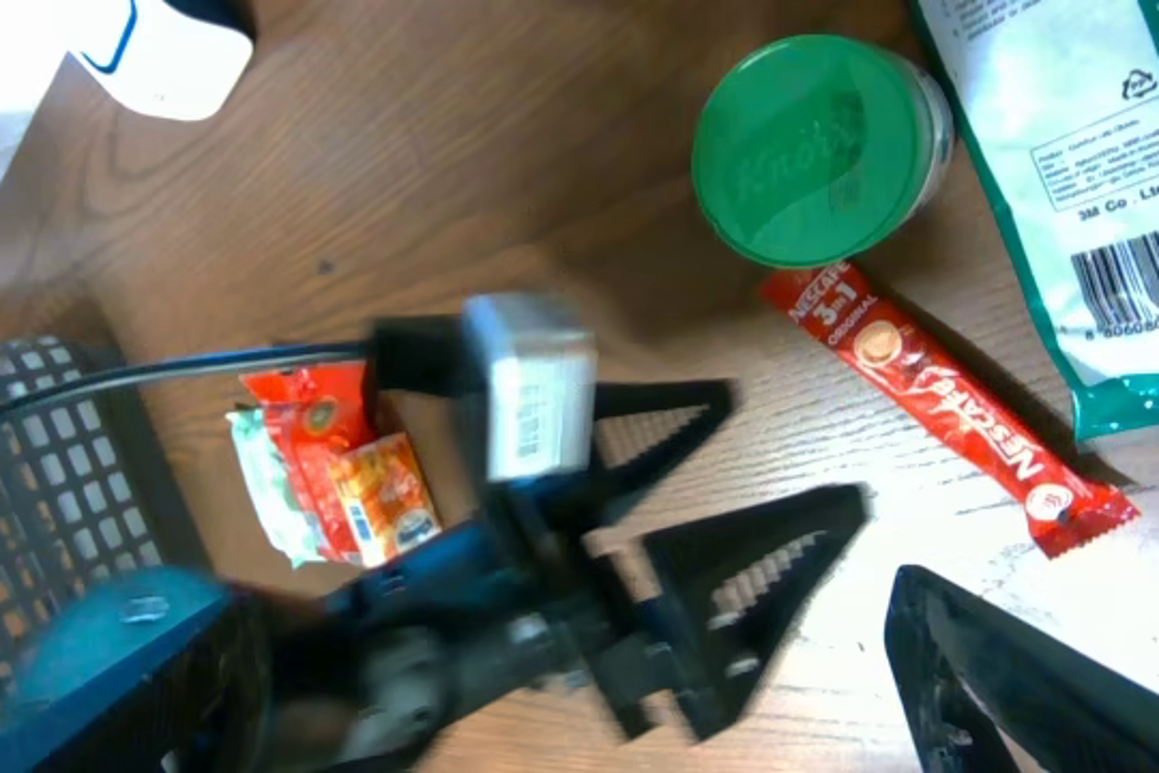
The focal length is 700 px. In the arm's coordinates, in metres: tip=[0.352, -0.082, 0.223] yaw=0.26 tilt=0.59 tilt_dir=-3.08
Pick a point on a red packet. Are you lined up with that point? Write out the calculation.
Red packet: at (853, 321)
Spot straight below the gripper: (878, 324)
Gap right in the image ≈ -0.009 m
Gap up in the image ≈ 0.000 m
Image right, in the arm's axes = (cos(yaw), sin(yaw)) = (cos(0.26), sin(0.26)) = (0.966, 0.257)
Image up, in the arm's axes = (-sin(yaw), cos(yaw)) = (-0.257, 0.966)
Move = gap right × image right + gap up × image up = -0.009 × (0.966, 0.257) + 0.000 × (-0.257, 0.966) = (-0.009, -0.002) m
New position = tip + move = (0.352, -0.082) + (-0.009, -0.002) = (0.343, -0.084) m
Length of the move = √((-0.009)² + (-0.002)²) = 0.009 m
Lined up (within 0.02 m)? 0.009 < 0.02, so yes
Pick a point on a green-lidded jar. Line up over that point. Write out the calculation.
Green-lidded jar: at (825, 140)
Spot straight below the gripper: (878, 324)
Gap right in the image ≈ -0.009 m
Gap up in the image ≈ 0.068 m
Image right, in the arm's axes = (cos(yaw), sin(yaw)) = (cos(0.26), sin(0.26)) = (0.966, 0.257)
Image up, in the arm's axes = (-sin(yaw), cos(yaw)) = (-0.257, 0.966)
Move = gap right × image right + gap up × image up = -0.009 × (0.966, 0.257) + 0.068 × (-0.257, 0.966) = (-0.026, 0.063) m
New position = tip + move = (0.352, -0.082) + (-0.026, 0.063) = (0.326, -0.019) m
Length of the move = √((-0.026)² + 0.063²) = 0.068 m
Lined up before the move (within 0.02 m)? 0.068 ≥ 0.02, so no
